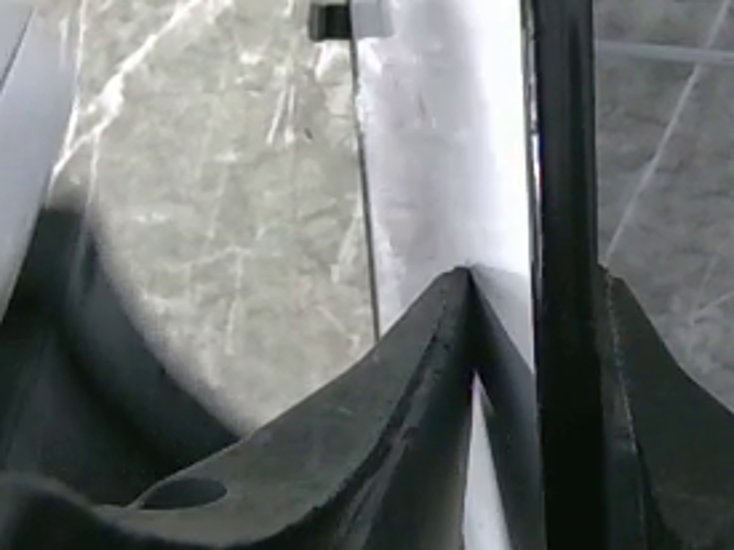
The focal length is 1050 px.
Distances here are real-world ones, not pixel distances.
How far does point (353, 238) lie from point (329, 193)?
0.069ft

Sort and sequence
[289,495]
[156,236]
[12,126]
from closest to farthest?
[289,495]
[12,126]
[156,236]

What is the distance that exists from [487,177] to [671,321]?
0.699 ft

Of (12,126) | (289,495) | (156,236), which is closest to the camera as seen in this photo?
(289,495)

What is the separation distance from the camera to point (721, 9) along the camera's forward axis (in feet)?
1.00

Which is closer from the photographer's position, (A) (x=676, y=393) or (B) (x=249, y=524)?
(B) (x=249, y=524)

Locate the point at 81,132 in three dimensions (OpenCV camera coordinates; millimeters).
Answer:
(-133, -69, 528)

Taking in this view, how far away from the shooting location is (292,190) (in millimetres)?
444

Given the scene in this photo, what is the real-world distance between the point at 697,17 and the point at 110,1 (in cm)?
28.6

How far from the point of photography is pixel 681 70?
318 mm

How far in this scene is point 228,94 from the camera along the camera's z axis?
17.97 inches

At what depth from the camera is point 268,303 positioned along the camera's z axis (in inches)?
18.47

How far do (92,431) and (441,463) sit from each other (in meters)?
0.10

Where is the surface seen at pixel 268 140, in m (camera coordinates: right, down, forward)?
(-0.040, -0.056, 0.447)

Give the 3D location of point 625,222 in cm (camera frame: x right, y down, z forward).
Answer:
(8.6, -1.7, 34.4)

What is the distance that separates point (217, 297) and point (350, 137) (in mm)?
112

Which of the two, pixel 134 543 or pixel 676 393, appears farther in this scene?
pixel 676 393

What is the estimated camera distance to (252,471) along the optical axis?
8.4 centimetres

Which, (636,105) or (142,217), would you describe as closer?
(636,105)

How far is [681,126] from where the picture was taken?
32.2 cm

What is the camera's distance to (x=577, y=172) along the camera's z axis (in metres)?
0.11

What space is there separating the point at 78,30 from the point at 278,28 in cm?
13.0

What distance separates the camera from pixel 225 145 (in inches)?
18.29
